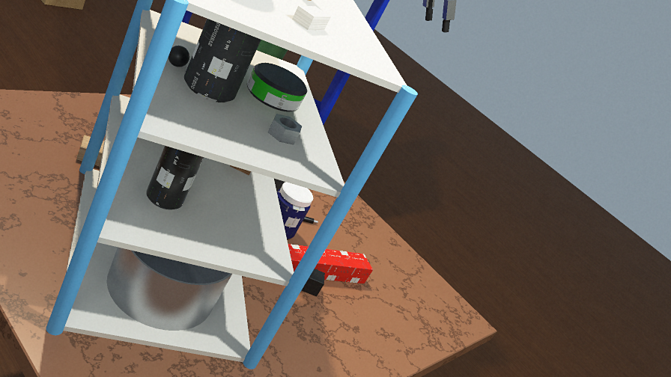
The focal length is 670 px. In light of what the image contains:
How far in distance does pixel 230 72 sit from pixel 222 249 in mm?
236

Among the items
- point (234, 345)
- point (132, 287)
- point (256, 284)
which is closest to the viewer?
point (132, 287)

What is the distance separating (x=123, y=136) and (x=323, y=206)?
2.571 ft

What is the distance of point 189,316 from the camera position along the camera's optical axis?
3.147ft

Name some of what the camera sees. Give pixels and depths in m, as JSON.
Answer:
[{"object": "can", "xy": [276, 87], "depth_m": 0.938}, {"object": "nut", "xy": [284, 129], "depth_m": 0.870}, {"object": "cube", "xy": [314, 283], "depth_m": 1.183}, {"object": "block", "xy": [311, 18], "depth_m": 0.776}]

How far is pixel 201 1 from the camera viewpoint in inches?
27.12

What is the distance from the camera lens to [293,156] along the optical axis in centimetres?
86.3

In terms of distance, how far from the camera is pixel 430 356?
47.74 inches

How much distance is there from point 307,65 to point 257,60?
0.098 meters

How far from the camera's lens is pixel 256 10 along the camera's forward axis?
2.473 feet

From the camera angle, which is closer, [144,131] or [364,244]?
[144,131]

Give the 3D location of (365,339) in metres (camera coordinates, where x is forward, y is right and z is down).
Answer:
(1.163, 0.052, 0.264)

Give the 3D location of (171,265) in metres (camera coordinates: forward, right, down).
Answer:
(1.070, -0.262, 0.123)

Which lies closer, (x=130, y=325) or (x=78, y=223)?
(x=130, y=325)

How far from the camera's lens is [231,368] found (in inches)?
38.09

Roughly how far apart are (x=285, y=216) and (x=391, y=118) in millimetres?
523

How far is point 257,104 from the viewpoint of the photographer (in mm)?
944

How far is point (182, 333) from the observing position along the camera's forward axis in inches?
38.03
